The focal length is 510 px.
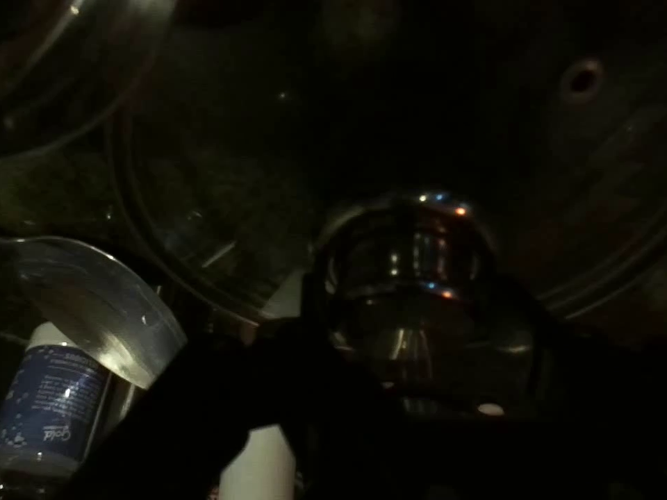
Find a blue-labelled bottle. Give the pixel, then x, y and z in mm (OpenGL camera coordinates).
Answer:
(47, 403), at (-130, -70, -226)

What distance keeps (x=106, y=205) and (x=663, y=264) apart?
8.68 inches

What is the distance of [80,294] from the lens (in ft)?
0.69

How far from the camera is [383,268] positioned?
0.14 metres

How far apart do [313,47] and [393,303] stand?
74mm

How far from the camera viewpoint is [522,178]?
172 mm

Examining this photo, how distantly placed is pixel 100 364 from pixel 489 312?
0.19m

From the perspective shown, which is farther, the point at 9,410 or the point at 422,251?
the point at 9,410

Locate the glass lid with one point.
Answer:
(225, 201)

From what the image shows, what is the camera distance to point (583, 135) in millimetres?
159

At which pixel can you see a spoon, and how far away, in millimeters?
(99, 298), 209 millimeters

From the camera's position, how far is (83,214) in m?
0.19

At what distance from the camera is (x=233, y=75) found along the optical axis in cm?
14.6

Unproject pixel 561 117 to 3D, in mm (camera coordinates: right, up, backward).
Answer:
(67, 39, -155)

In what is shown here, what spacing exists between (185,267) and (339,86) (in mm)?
111

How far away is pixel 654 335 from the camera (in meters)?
0.26

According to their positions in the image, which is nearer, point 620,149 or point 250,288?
point 620,149

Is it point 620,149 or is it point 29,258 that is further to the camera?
point 29,258

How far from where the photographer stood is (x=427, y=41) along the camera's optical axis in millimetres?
138

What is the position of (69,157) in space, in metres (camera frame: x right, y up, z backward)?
(-0.091, 0.032, -0.171)
